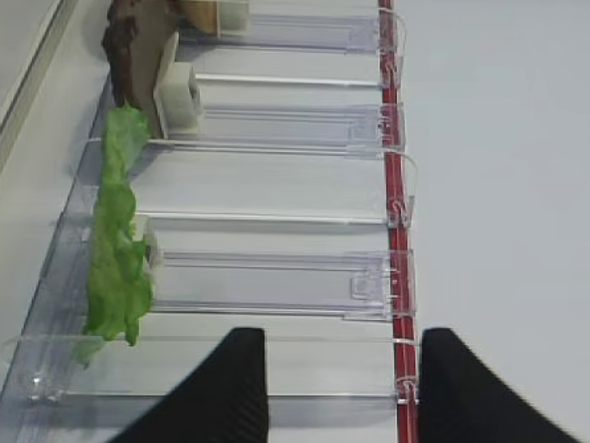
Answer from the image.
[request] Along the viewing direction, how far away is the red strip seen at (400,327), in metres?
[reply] 0.320 m
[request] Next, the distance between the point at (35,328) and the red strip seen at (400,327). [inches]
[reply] 7.0 in
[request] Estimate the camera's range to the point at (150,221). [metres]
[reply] 0.364 m
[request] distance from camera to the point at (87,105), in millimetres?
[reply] 426 mm
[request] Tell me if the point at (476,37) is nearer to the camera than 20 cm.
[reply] No
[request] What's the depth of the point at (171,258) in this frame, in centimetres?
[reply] 35.1 cm
